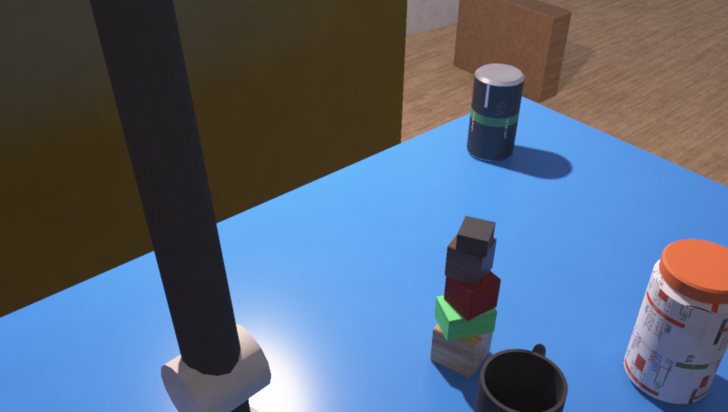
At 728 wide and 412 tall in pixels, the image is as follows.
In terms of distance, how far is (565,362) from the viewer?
674mm

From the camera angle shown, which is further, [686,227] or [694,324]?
[686,227]

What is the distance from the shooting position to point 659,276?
593mm

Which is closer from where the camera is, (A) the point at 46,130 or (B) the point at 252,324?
(B) the point at 252,324

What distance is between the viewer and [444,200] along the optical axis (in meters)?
0.898

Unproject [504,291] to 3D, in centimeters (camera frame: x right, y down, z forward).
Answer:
(15.2, 9.3, 75.7)

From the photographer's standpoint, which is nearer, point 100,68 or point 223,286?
point 223,286

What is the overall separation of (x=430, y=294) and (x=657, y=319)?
0.775 feet

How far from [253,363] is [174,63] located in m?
0.231

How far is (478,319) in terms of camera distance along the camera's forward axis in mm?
632

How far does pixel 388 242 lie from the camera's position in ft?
2.706

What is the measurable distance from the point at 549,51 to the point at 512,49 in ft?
0.621

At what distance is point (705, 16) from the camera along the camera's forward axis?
402.0 cm

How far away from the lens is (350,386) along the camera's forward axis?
0.648 meters

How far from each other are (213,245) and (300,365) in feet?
0.845

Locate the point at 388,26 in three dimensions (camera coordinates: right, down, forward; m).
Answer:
(0.045, -0.331, 1.283)

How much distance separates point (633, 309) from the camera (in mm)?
736
